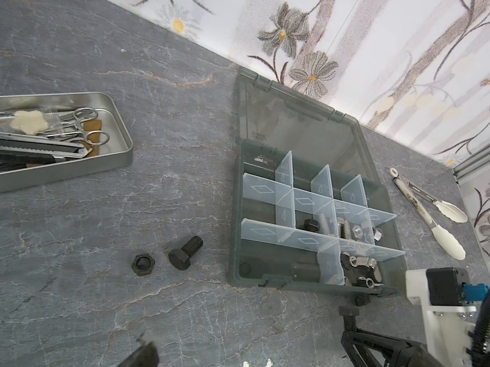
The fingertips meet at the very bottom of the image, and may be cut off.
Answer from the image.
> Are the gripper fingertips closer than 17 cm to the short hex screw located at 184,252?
no
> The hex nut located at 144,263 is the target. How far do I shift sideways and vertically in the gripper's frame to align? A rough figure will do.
You'd move 15 cm left and 9 cm down.
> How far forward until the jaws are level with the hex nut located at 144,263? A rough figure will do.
Close to 17 cm.
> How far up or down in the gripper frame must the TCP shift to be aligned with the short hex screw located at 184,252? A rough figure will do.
It's 8 cm down in the gripper's frame.
